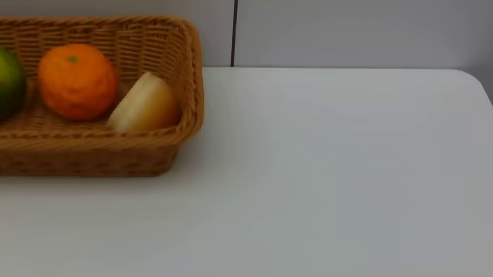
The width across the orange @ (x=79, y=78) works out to 7.0 centimetres.
